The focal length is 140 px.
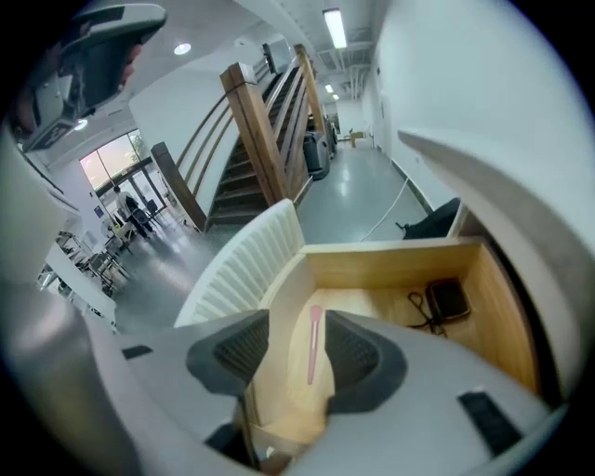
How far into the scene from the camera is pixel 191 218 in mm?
1636

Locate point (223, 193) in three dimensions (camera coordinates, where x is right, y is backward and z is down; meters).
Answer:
(-1.121, -1.913, -0.713)

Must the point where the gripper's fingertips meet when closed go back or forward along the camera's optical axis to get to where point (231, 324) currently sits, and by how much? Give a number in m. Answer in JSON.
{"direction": "back", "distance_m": 0.032}

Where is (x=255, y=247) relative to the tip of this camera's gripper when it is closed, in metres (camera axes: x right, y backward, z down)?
(-0.038, -0.037, -0.046)

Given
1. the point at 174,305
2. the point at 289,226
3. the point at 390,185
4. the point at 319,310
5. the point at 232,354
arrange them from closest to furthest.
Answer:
the point at 232,354 → the point at 289,226 → the point at 319,310 → the point at 174,305 → the point at 390,185

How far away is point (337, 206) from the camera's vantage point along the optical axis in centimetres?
146.1

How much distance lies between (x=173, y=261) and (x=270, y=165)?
181.0 cm

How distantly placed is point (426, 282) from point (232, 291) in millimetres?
288

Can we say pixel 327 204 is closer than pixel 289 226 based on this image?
No

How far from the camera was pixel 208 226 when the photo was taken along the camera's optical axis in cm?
184.3

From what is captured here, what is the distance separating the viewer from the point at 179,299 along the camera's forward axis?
3.456ft

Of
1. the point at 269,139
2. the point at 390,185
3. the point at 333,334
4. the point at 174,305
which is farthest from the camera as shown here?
the point at 390,185

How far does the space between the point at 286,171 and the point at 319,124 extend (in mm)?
1673

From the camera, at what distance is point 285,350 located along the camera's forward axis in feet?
0.605

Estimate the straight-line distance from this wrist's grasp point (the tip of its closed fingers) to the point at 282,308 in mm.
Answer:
82

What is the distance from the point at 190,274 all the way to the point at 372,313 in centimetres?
168.3

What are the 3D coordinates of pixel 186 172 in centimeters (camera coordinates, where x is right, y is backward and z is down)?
(-151.9, -150.1, -93.7)

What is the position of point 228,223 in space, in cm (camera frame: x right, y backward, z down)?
(-92.1, -173.3, -23.1)

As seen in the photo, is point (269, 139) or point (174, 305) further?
point (174, 305)

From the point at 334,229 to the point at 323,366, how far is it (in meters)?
1.132

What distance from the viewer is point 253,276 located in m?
0.147

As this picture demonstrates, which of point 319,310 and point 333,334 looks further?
point 319,310

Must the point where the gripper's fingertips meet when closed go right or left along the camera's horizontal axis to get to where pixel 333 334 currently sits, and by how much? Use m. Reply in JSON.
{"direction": "right", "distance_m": 0.034}

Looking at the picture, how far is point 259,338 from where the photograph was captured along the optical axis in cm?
9.4

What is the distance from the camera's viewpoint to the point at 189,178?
1.549 metres

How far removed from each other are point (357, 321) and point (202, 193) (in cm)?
231.1

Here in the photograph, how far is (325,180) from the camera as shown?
2.086 meters
